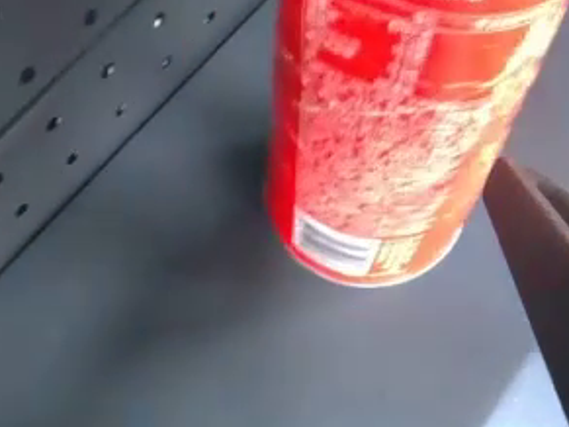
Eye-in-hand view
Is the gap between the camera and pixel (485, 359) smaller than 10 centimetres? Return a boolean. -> False
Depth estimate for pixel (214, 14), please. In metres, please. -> 0.236 metres.
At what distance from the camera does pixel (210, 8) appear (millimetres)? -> 231 millimetres.
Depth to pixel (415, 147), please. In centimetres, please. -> 12.6 centimetres.
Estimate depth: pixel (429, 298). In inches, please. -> 8.6 inches.
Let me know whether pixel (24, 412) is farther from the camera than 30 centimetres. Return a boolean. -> False
